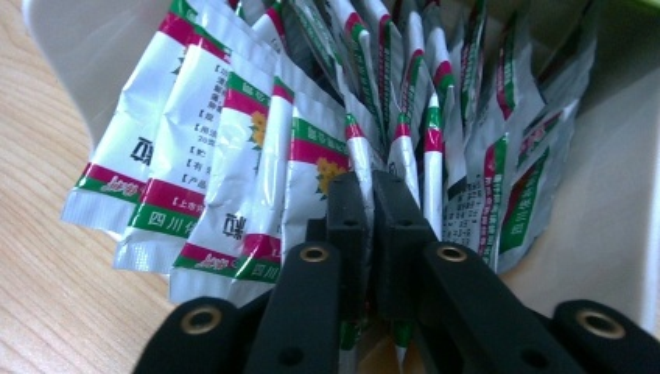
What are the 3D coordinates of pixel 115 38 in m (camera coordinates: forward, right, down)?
(0.096, -0.061, -0.043)

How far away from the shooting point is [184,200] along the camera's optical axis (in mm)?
94

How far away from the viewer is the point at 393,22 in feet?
0.39

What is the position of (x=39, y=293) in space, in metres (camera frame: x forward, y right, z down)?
(0.142, -0.122, 0.045)

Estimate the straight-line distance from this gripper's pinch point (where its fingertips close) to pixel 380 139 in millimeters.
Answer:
25

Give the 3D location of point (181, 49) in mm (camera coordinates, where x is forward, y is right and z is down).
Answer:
(101, -44, -41)

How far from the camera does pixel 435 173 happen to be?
0.295 feet

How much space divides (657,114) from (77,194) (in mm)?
143

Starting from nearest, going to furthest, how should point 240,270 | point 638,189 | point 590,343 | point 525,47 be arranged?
point 590,343 → point 638,189 → point 240,270 → point 525,47

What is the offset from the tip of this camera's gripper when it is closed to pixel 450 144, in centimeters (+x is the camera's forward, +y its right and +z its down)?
(-0.9, 2.8, -2.0)

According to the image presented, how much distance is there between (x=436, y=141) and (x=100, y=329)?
14.9 cm

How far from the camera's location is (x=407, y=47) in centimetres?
11.4

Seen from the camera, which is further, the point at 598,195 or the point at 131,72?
the point at 131,72

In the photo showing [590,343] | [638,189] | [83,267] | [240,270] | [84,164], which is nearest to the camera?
[590,343]

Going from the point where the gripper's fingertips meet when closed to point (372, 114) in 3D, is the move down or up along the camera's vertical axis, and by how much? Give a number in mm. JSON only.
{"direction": "up", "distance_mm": 29}

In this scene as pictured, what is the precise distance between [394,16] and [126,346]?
168 millimetres

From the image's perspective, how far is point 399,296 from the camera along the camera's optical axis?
0.255 ft

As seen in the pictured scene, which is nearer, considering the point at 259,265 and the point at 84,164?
the point at 259,265

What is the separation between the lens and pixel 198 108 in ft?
0.33

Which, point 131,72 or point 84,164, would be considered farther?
point 84,164

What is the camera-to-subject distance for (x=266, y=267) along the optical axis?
97mm

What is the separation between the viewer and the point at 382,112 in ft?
0.34

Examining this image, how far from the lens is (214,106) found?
102 millimetres

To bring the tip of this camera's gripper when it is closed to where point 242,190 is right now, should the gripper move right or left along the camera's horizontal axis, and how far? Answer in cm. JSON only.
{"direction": "left", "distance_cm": 3.5}

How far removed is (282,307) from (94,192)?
2.62 inches

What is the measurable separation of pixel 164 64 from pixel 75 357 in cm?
11.9

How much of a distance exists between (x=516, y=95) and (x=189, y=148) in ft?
0.33
